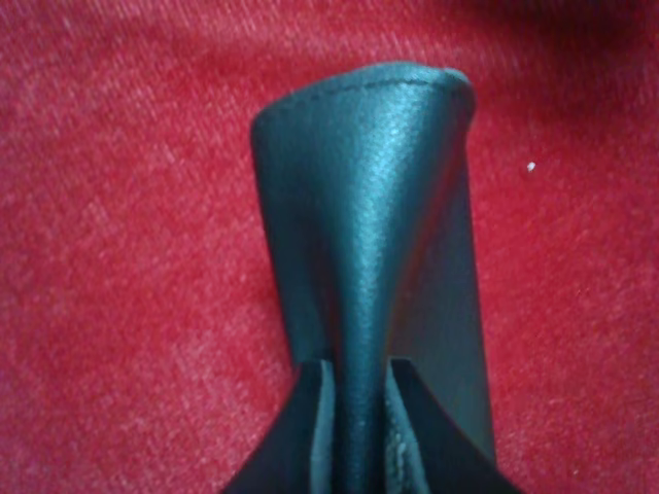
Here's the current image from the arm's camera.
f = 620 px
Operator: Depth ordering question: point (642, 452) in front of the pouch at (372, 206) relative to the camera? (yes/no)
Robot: no
